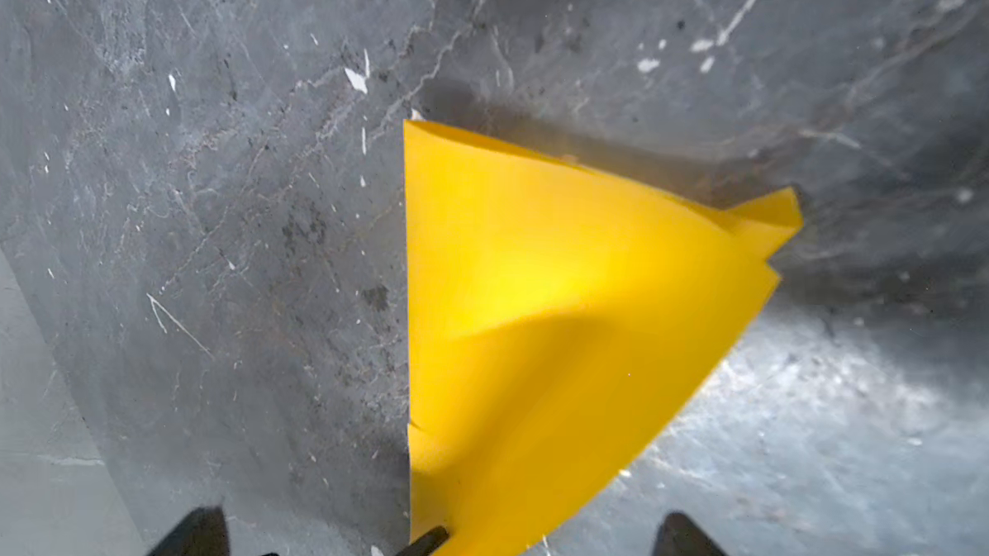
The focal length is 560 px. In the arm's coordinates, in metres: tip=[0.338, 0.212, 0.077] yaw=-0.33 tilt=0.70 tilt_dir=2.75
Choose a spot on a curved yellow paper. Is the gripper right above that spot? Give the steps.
Curved yellow paper: at (586, 288)
Where the gripper would land: (590, 354)
Gap right in the image ≈ -0.003 m
Gap up in the image ≈ 0.016 m
Image right, in the arm's axes = (cos(yaw), sin(yaw)) = (cos(-0.33), sin(-0.33)) = (0.946, -0.324)
Image up, in the arm's axes = (-sin(yaw), cos(yaw)) = (0.324, 0.946)
Move = gap right × image right + gap up × image up = -0.003 × (0.946, -0.324) + 0.016 × (0.324, 0.946) = (0.002, 0.016) m
Goal = tip + move = (0.338, 0.212) + (0.002, 0.016) = (0.340, 0.228) m
Distance to move = √(0.002² + 0.016²) = 0.016 m
Lined up (within 0.02 m)? 0.016 < 0.02, so yes
